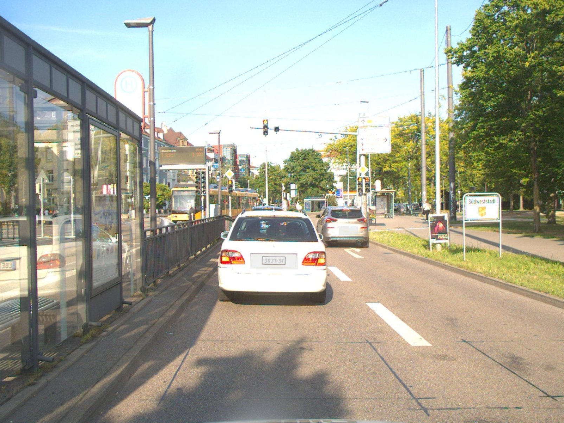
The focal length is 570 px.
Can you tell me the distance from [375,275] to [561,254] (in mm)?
5749

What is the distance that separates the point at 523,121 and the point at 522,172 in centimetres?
237

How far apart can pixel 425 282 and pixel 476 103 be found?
17.6 metres

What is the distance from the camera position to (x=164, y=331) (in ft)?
22.4

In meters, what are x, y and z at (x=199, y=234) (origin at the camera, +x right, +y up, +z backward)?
(-2.36, -0.63, -16.21)

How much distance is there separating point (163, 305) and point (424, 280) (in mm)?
6424

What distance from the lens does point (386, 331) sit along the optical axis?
7.25 metres

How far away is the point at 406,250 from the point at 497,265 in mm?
6507

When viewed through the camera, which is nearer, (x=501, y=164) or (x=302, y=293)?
(x=302, y=293)

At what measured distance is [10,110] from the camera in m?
7.26

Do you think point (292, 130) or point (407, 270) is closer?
point (407, 270)

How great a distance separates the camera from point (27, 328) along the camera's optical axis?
4.59 meters

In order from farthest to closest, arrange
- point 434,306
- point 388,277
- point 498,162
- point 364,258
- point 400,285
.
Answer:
point 498,162
point 364,258
point 388,277
point 400,285
point 434,306

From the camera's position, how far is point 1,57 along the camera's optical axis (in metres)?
4.02

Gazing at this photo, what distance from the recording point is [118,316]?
7135 millimetres

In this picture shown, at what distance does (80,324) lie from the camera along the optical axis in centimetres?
585

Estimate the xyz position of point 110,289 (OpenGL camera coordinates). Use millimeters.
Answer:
(-2007, -870, -6672)

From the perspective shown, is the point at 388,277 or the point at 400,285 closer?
the point at 400,285

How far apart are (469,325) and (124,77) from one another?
7.16 m

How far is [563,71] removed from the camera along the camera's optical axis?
18.2 meters

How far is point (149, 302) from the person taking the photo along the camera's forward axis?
8330mm

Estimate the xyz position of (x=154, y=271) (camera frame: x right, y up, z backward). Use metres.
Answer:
(-2.16, -0.97, -9.61)

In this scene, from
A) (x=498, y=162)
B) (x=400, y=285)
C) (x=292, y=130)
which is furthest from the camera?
(x=292, y=130)
